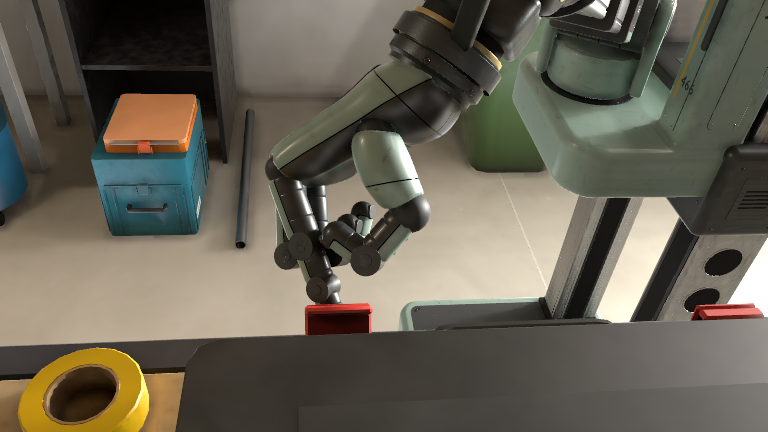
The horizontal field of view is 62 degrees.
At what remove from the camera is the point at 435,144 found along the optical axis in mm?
2844

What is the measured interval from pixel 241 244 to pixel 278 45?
109.8 centimetres

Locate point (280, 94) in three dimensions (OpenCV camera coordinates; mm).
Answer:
(-501, -588, 3066)

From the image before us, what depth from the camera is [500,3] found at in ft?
1.06

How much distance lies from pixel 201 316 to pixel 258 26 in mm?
1439

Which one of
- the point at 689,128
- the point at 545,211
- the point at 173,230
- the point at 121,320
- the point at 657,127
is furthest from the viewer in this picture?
the point at 545,211

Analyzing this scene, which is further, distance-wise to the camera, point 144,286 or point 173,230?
point 173,230

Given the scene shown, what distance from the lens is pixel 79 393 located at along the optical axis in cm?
34.6

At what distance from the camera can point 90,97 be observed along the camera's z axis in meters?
2.38

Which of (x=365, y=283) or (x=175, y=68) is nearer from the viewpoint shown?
(x=365, y=283)

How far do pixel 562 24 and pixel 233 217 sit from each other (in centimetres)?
177.5

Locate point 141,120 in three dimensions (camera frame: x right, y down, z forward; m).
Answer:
(-0.819, -0.322, 2.139)

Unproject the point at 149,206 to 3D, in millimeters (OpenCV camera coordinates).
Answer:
(-806, -33, 2177)

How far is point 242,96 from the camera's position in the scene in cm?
305.2

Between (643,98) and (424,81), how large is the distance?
0.84m

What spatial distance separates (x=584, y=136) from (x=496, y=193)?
165.3 cm

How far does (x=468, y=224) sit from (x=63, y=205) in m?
1.52

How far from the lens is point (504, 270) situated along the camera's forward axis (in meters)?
2.25

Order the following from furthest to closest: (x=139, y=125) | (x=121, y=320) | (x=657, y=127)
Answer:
(x=139, y=125), (x=121, y=320), (x=657, y=127)

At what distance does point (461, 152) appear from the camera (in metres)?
2.81

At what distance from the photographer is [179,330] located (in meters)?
1.94

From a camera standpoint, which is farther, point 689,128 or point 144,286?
point 144,286

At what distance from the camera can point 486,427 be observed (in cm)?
27.3
